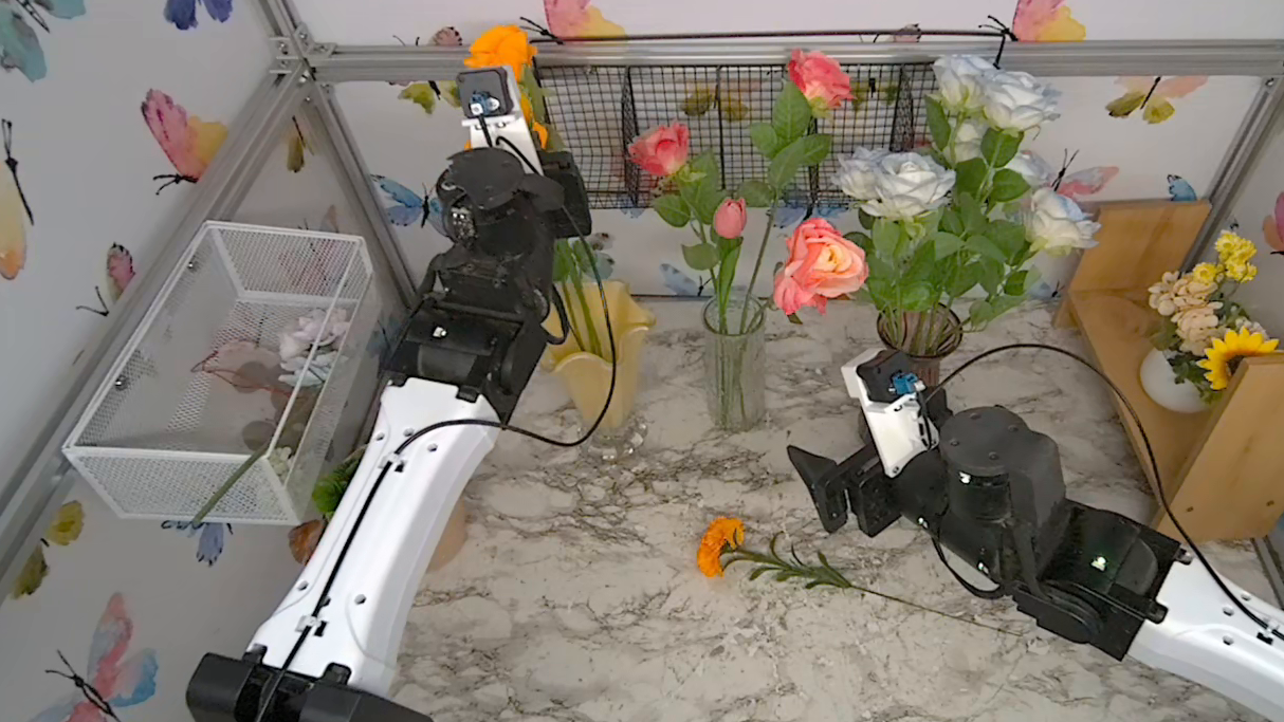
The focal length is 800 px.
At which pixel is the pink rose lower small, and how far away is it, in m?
(730, 216), 0.872 m
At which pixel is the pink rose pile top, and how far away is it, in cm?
(823, 265), 66.6 cm
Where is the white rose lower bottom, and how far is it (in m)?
(896, 184), 0.762 m
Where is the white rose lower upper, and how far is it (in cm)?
(881, 181), 76.2 cm
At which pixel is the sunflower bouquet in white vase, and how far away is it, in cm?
(1199, 344), 89.4 cm
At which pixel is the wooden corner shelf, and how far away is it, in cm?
(1232, 457), 85.6 cm
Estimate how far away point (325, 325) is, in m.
0.74
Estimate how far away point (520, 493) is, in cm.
102.1
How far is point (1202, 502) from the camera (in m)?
0.92
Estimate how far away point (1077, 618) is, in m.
0.49
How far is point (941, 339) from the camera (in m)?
0.93
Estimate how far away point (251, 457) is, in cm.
59.6
